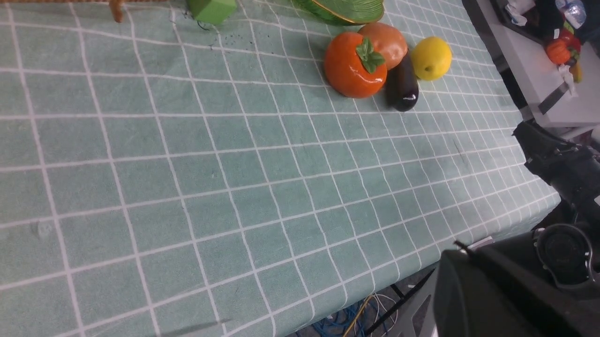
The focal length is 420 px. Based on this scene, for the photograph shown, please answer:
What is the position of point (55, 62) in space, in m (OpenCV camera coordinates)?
(-0.197, -0.089, 0.339)

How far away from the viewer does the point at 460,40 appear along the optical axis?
3.081ft

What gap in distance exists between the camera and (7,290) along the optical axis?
261 millimetres

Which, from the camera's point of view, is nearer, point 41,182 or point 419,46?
point 41,182

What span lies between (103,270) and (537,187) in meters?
0.851

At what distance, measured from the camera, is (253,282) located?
1.225ft

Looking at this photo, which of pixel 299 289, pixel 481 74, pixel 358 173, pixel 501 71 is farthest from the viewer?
pixel 501 71

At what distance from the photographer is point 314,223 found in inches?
17.62

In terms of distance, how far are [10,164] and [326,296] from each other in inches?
11.33

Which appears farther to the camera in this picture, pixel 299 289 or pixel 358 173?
pixel 358 173

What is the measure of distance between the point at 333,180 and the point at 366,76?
0.146 metres

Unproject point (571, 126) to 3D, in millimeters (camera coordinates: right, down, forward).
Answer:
(726, -129, 1148)

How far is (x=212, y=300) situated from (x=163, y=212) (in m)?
0.082

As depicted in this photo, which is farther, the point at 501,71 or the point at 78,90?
the point at 501,71

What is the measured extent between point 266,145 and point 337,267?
149 mm

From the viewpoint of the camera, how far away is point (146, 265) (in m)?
0.321

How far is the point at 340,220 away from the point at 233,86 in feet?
0.616

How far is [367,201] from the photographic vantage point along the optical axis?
1.697 feet

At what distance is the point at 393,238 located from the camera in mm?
521

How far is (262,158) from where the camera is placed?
0.437 meters

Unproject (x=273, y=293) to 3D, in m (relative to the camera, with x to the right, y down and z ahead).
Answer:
(-0.026, 0.108, 0.382)

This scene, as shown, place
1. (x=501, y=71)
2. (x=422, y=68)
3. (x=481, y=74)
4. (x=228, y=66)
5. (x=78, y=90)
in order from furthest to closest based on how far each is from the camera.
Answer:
(x=501, y=71)
(x=481, y=74)
(x=422, y=68)
(x=228, y=66)
(x=78, y=90)

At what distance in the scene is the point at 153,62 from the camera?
39.9 centimetres
